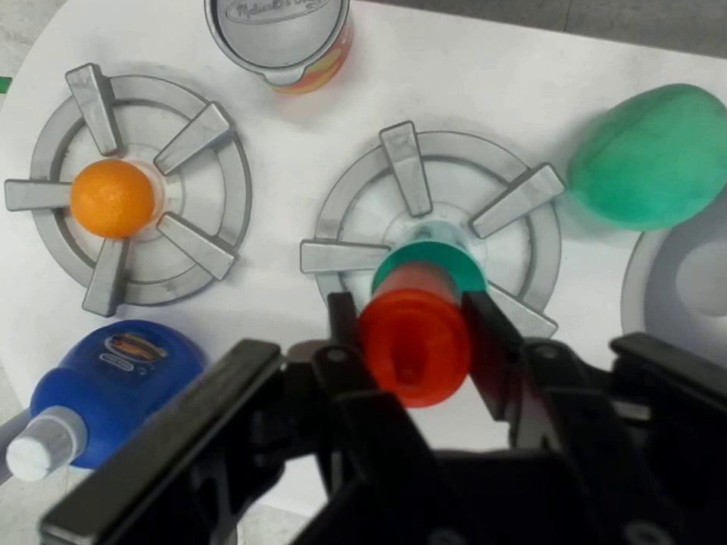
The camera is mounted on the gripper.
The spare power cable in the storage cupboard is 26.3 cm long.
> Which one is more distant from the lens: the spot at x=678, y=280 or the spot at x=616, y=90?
The spot at x=678, y=280.
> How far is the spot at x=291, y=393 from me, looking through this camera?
112 mm.
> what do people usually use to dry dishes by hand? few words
a tea towel
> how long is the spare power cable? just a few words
26.3 cm
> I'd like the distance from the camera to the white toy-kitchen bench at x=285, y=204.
320 mm.
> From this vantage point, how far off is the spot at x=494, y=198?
310 mm.
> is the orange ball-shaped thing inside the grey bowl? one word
no
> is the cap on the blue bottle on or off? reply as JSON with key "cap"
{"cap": "on"}
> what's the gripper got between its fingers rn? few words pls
a red cup-like object
